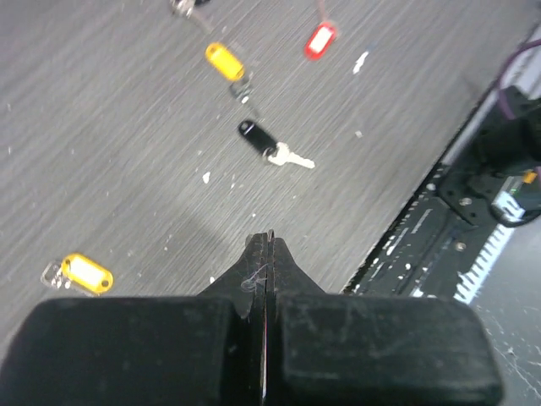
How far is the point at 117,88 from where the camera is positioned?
338 mm

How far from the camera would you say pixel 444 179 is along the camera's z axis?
40.1 cm

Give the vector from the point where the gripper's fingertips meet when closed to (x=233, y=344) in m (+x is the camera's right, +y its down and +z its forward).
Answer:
(-0.003, 0.002, -0.105)

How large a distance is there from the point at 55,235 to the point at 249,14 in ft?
1.028

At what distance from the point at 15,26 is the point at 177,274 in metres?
0.291

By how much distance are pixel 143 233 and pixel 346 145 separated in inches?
9.51

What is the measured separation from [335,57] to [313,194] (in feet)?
0.556

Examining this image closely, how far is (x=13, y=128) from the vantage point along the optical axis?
313 mm

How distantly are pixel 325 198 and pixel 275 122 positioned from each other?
0.335 ft

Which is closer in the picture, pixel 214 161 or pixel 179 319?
pixel 179 319

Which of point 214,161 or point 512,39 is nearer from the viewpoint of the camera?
point 214,161

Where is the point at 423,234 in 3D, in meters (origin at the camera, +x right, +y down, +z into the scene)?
(0.182, 0.036, 0.392)

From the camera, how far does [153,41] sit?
1.152 ft

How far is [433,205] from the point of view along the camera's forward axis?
1.310 ft

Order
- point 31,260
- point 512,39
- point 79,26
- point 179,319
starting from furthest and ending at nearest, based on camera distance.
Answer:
point 512,39
point 79,26
point 31,260
point 179,319

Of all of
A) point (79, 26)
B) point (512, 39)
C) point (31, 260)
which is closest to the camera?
point (31, 260)

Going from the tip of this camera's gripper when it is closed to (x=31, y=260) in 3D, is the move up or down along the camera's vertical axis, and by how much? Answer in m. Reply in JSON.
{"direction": "down", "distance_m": 0.035}

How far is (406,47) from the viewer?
0.420 m

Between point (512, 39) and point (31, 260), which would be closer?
point (31, 260)

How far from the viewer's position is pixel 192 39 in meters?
0.361

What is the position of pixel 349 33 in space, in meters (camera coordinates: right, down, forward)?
(0.097, -0.210, 0.405)

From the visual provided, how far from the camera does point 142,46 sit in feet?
1.142

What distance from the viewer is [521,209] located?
16.83 inches

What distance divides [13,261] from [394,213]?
39.2 centimetres

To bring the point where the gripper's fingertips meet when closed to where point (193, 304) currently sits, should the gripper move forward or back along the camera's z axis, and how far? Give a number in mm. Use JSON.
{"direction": "back", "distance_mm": 116}

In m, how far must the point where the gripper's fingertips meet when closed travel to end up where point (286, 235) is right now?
0.208

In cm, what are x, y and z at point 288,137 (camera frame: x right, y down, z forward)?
(2.0, -7.5, 37.1)
